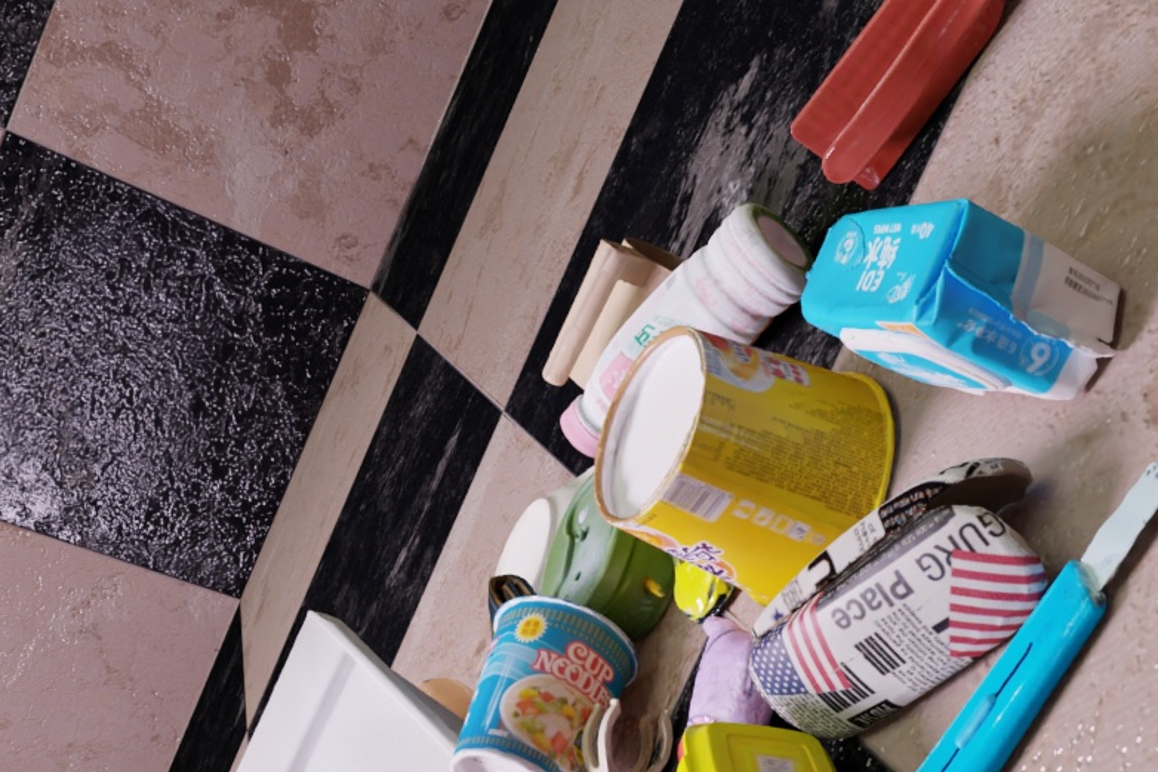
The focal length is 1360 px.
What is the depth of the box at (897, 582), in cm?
59.2
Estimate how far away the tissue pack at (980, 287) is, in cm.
60.2
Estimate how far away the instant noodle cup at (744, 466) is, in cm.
71.4
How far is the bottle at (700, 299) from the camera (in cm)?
87.5
